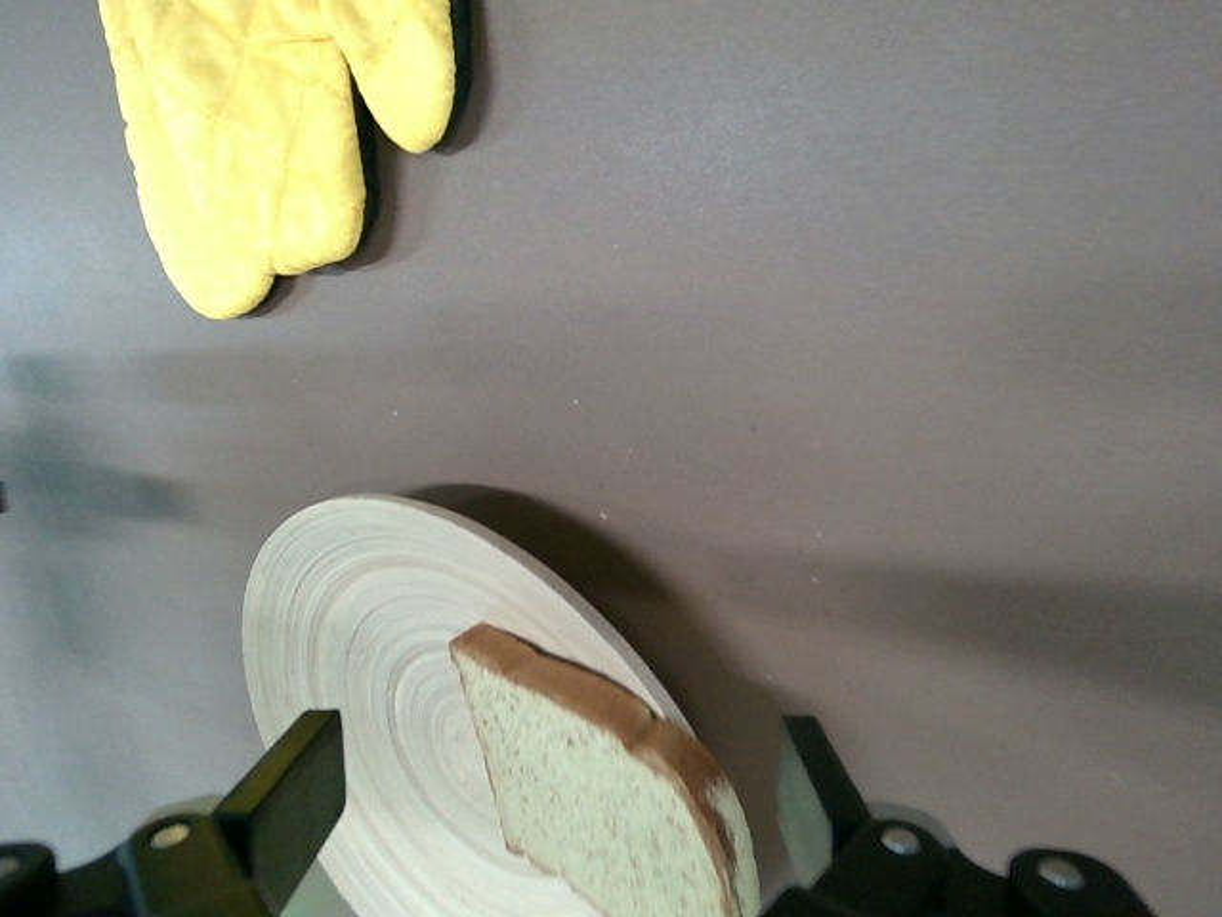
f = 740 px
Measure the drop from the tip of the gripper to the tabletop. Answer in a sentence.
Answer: The drop is 12.2 centimetres.
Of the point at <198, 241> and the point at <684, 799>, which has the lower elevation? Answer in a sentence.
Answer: The point at <198, 241> is lower.
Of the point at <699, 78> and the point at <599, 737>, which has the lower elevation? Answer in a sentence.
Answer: It's the point at <699, 78>.
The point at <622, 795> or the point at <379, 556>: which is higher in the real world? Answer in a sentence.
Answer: The point at <622, 795> is higher.
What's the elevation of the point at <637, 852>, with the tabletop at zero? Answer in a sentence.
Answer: It's 4.4 centimetres up.
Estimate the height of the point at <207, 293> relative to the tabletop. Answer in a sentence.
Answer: It's 2.0 centimetres up.
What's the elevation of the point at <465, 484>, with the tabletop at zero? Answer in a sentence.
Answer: Its height is 0.0 centimetres.
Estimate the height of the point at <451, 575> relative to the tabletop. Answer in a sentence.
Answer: Its height is 2.2 centimetres.
